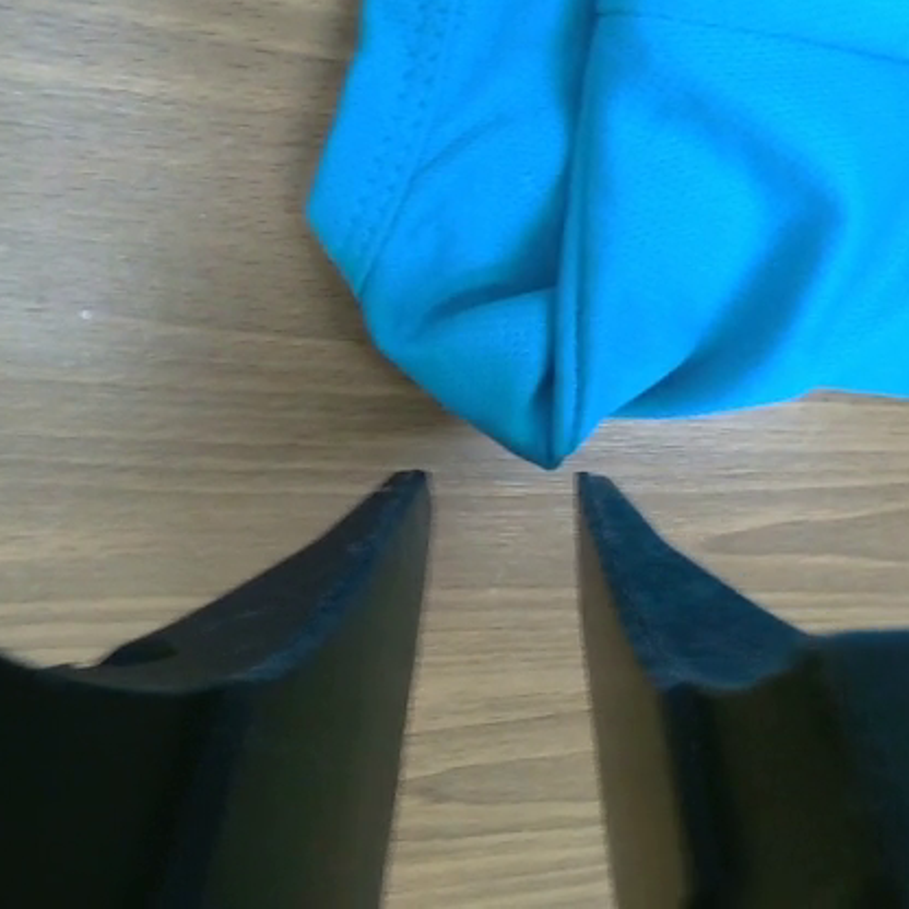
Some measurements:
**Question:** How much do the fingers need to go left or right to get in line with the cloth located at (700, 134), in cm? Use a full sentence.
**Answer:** Measured sideways from the fingers, the position of the cloth located at (700, 134) is 3.2 cm to the right.

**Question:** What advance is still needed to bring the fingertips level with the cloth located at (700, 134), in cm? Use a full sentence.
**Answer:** The approach depth from the fingertips to the cloth located at (700, 134) is about 3.6 cm.

